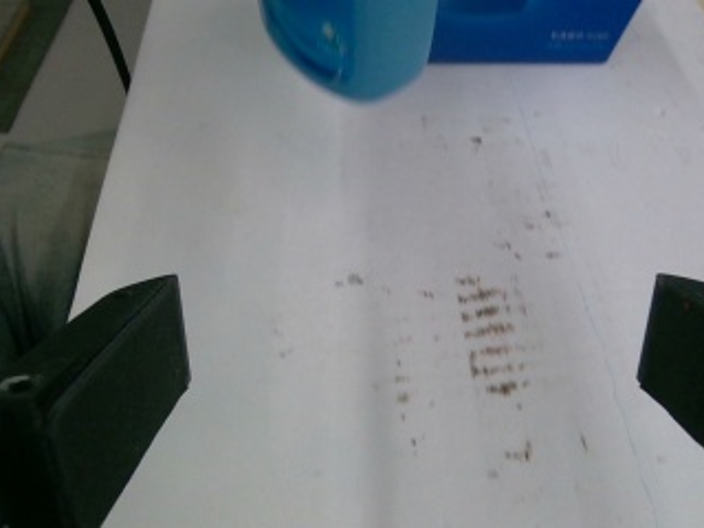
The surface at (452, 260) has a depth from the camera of 293 millimeters.
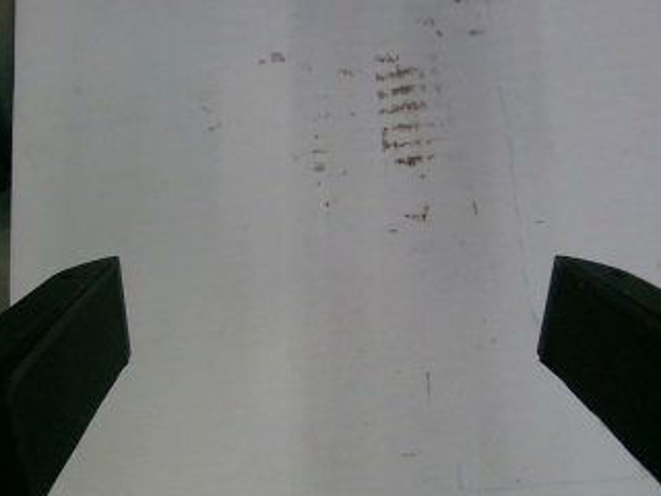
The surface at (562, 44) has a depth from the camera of 293 millimeters.
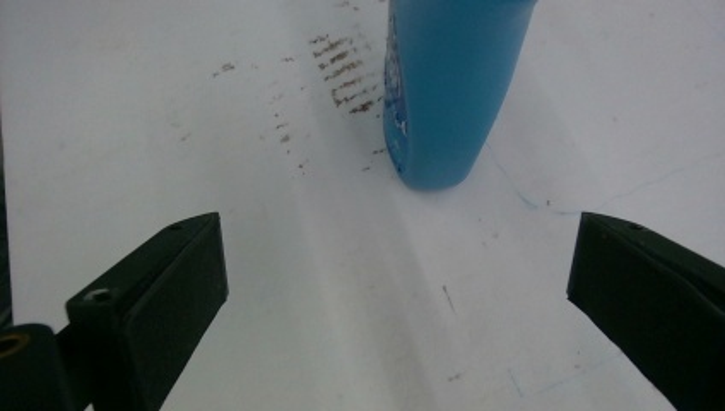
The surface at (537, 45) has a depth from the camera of 253 millimeters.
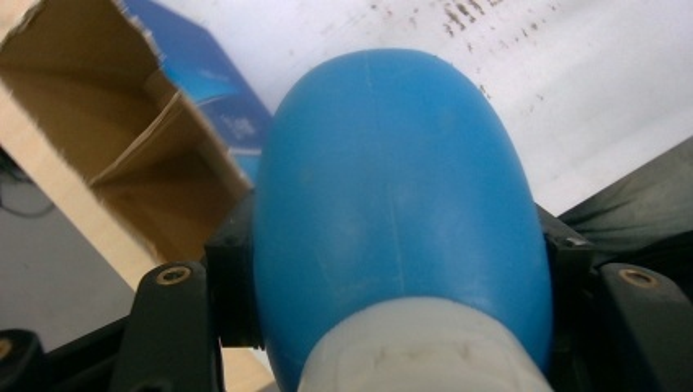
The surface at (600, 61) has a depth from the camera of 345 millimeters.
